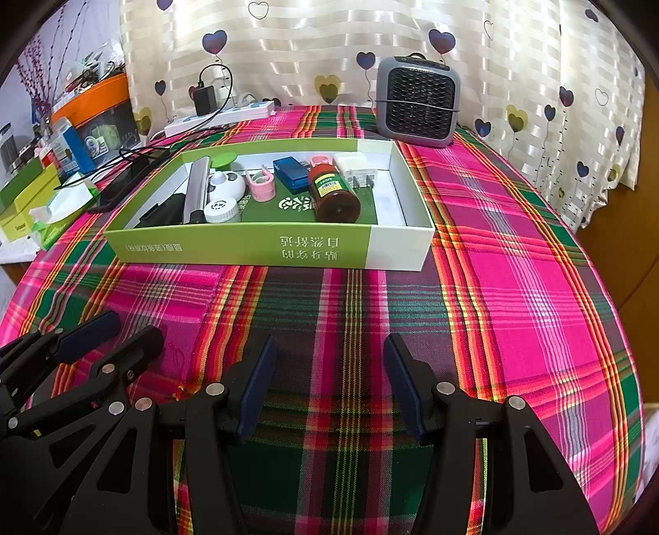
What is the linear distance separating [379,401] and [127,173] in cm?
44.9

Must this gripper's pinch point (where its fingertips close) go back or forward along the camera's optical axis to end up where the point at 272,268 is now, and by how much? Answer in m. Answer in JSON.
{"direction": "forward", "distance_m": 0.032}

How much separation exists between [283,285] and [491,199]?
231 mm

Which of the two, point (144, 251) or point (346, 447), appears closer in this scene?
point (346, 447)

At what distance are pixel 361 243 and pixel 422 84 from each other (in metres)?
0.276

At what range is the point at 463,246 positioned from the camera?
17.3 cm

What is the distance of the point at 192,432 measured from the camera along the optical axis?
0.174ft

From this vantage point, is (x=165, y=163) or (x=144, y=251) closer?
(x=144, y=251)

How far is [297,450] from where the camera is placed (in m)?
0.091

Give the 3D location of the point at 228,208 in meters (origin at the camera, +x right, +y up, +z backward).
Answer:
(-0.073, 0.050, -0.172)

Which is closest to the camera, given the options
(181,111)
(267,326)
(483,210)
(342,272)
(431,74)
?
(267,326)

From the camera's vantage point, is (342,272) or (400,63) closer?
(342,272)

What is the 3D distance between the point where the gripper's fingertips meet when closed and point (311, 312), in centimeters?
2.2

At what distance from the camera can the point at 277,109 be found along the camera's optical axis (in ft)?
1.585

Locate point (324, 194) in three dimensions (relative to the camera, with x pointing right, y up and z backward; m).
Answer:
(-0.002, 0.054, -0.162)

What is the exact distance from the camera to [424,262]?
162mm

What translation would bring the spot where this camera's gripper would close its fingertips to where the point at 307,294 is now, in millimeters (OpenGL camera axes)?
(-13, 26, -18)

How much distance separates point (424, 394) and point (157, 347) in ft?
0.444

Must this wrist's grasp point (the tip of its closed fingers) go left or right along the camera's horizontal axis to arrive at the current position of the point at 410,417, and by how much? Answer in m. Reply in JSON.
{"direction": "right", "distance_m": 0.027}

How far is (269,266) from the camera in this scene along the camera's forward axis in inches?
6.35

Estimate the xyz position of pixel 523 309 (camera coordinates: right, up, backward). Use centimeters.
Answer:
(13.4, -2.3, -13.4)

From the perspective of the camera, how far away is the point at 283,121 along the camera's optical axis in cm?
40.3

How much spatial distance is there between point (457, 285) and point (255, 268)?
0.435 ft

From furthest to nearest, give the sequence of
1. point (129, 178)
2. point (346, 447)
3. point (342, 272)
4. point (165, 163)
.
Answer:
1. point (165, 163)
2. point (129, 178)
3. point (342, 272)
4. point (346, 447)

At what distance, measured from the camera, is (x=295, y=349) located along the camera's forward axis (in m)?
0.124

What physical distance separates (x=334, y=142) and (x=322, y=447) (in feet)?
0.815

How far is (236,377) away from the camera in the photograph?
8.1cm
